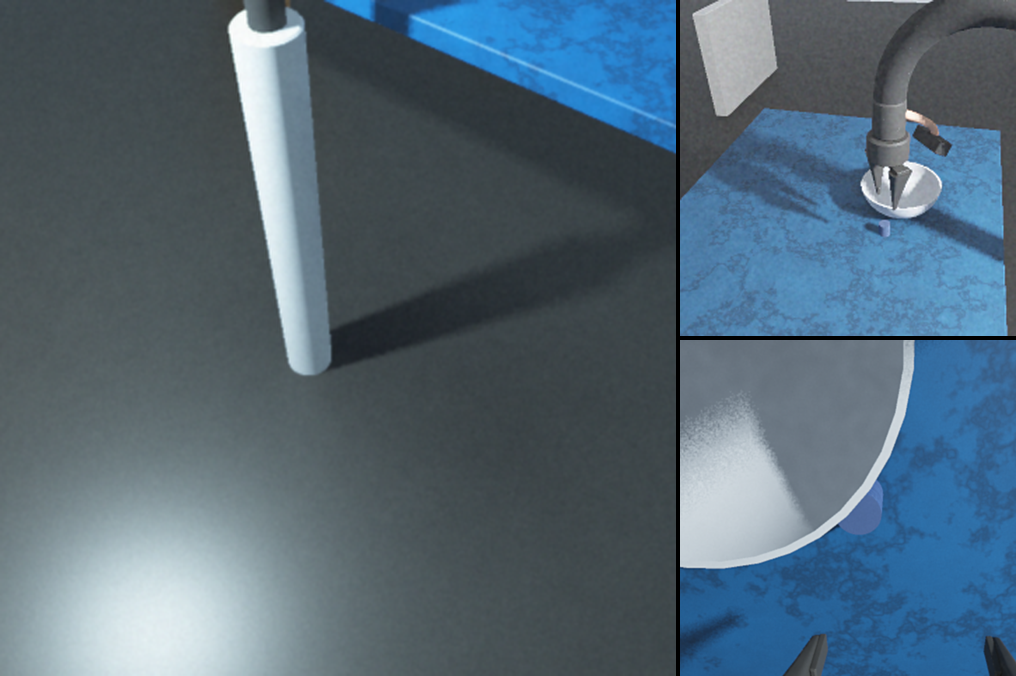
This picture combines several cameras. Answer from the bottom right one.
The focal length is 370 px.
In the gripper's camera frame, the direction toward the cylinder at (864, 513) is up.
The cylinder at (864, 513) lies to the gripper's left.
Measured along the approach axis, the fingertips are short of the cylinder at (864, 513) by 7.0 cm.
